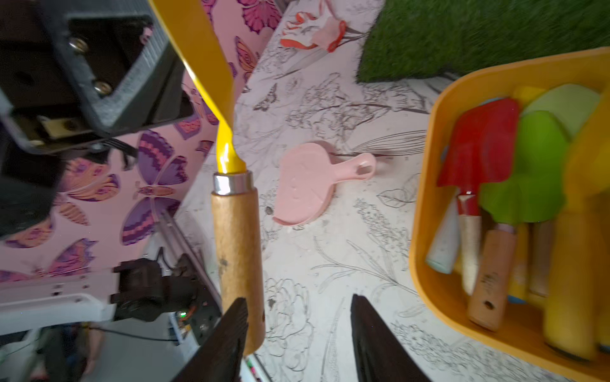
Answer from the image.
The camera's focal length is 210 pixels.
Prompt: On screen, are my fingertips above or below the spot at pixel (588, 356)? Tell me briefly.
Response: In the 2D image, the fingertips are above the spot at pixel (588, 356).

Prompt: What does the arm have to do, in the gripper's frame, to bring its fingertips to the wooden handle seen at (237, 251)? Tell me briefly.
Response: Estimate: 1.2in left, 0.7in up and 0.6in forward.

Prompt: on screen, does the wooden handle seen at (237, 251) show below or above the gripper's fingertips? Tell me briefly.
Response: In the image, the wooden handle seen at (237, 251) is above the gripper's fingertips.

